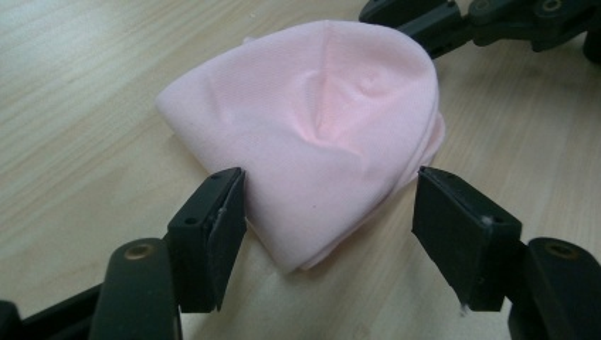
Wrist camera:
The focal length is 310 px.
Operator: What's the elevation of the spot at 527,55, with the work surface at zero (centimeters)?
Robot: 0.0 cm
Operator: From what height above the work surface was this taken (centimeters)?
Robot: 11.5 cm
